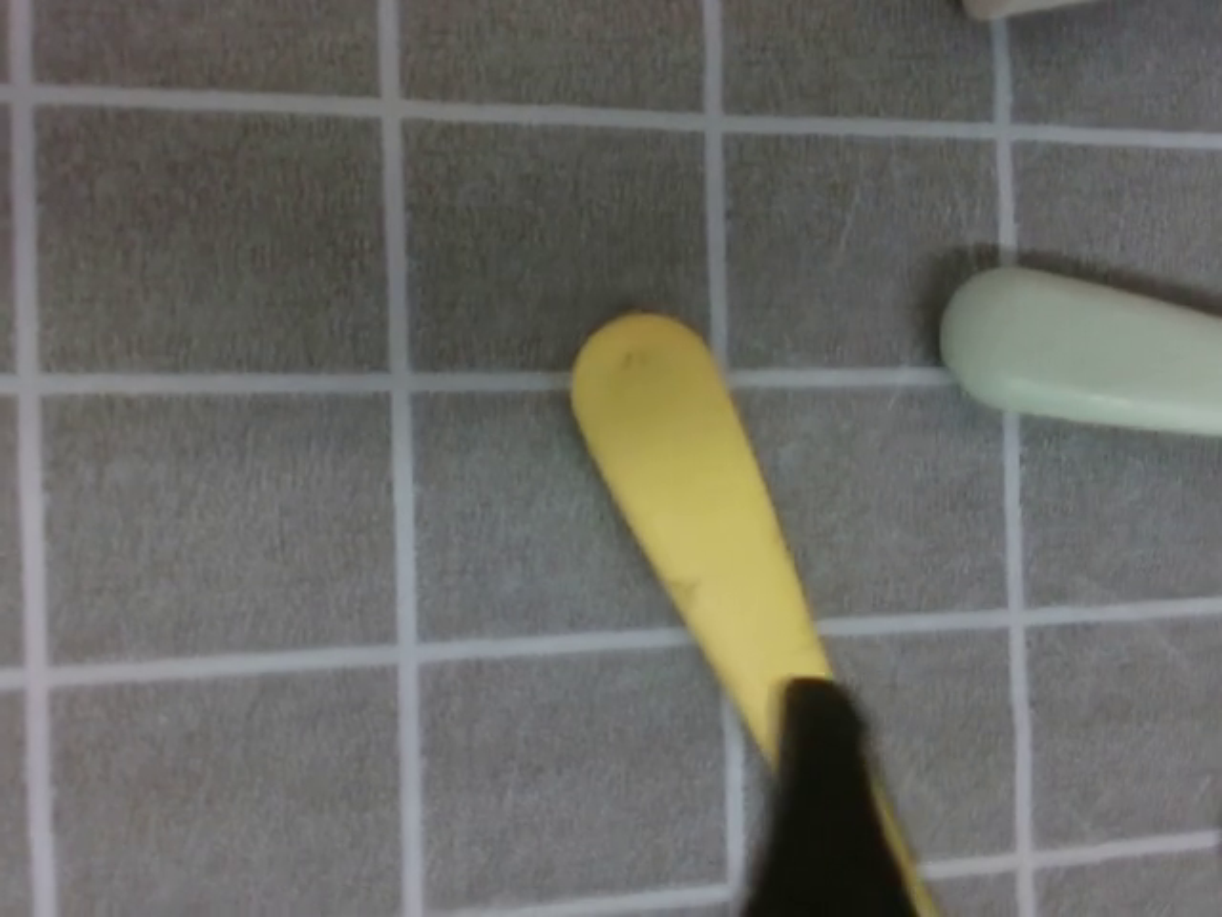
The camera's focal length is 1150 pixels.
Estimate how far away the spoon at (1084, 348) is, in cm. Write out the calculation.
True size: about 2.4 cm
Endpoints: (1075, 420), (1093, 284)
Apparent size = sqrt((1093 - 1075)^2 + (420 - 284)^2) = 137 px
Distance = focal length * true size / apparent size = 1150 * 2.4 / 137 = 20.1 cm
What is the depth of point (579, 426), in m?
0.185
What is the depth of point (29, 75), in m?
0.170
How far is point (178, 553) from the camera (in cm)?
17.1
